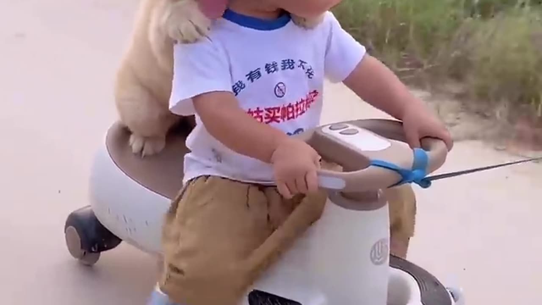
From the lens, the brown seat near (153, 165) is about 225.9 centimetres away.
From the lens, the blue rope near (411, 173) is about 177.1 centimetres away.
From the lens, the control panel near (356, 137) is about 184.8 centimetres away.
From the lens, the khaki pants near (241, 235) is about 193.6 centimetres away.
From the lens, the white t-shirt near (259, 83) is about 196.3 centimetres away.
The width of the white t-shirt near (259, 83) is 27.5 centimetres.
